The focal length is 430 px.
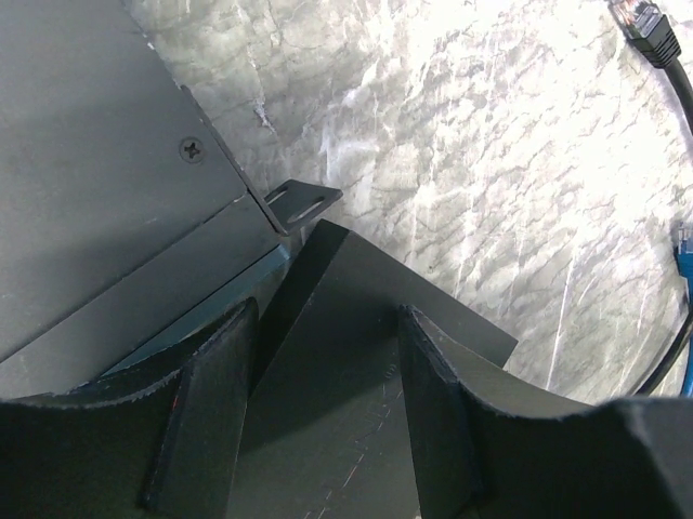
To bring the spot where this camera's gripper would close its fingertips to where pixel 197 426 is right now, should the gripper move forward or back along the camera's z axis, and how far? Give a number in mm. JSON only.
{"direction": "back", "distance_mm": 60}

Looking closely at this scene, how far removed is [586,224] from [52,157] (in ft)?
0.761

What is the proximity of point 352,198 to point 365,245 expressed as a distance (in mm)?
28

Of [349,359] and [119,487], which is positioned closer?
[119,487]

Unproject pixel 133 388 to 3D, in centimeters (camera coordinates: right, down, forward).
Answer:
(-3.7, 2.2, 7.4)

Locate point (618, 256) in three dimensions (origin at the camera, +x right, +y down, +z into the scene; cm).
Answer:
(15.8, -0.3, 24.2)

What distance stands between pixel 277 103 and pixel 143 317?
0.083m

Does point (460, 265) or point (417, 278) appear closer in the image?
point (417, 278)

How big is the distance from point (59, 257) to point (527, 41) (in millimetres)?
189

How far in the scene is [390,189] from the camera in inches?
6.58

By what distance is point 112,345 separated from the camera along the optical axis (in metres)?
0.096

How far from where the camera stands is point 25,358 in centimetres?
8.9

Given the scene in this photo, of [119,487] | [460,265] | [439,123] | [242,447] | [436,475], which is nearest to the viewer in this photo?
[119,487]

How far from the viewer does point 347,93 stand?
150mm

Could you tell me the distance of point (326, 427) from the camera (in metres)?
0.153

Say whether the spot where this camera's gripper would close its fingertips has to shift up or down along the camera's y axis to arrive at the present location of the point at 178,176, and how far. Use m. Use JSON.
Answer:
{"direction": "up", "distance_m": 0.037}

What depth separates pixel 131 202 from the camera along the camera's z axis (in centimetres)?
9.0

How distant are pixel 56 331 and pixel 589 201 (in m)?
0.234

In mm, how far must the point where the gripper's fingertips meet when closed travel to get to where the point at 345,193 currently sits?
45

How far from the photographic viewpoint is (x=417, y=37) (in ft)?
0.513

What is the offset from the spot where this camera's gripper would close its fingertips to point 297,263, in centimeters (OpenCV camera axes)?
(-1.1, -1.7, 0.3)

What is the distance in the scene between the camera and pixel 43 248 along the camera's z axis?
8.6 centimetres

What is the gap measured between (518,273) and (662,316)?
145mm

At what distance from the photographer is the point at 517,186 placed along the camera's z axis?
0.195 meters

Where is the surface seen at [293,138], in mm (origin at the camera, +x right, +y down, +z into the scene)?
(-18, -43, 146)

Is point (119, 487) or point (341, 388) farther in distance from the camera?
point (341, 388)

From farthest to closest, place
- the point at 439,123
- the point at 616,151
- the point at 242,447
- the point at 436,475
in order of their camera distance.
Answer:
the point at 616,151
the point at 439,123
the point at 242,447
the point at 436,475
